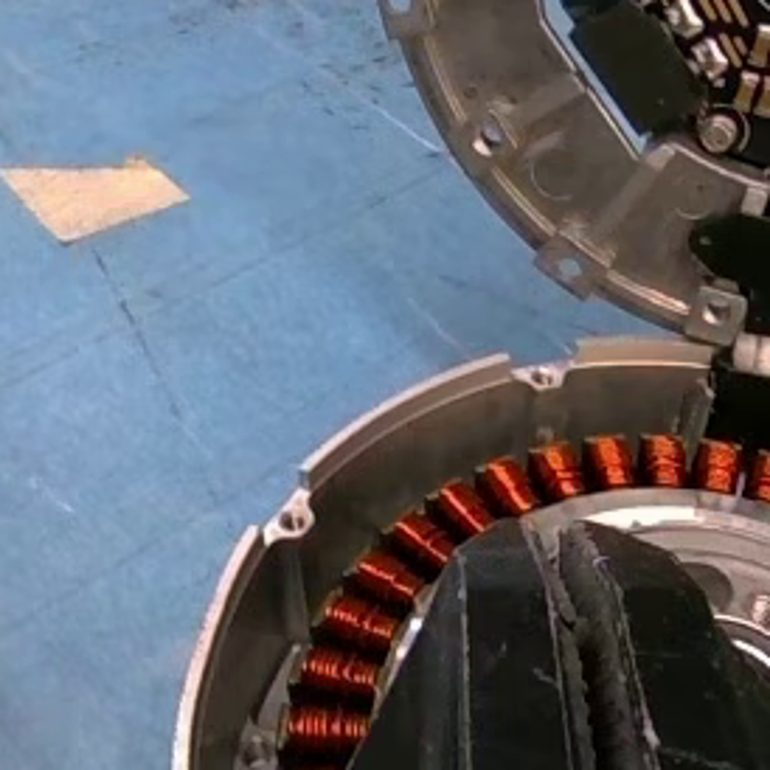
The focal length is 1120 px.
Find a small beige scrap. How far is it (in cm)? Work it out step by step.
Pixel: (80, 206)
Opposite edges: (26, 207), (183, 193)
Size in the image = sqrt((183 - 26)^2 + (207 - 193)^2) = 158 px
True size ≈ 2.8 cm
Depth = focal length * true size / size in the image = 1120 * 2.8 / 158 = 19.8 cm
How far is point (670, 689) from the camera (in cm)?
7.1
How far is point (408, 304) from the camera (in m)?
0.18
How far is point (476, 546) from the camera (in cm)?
9.6
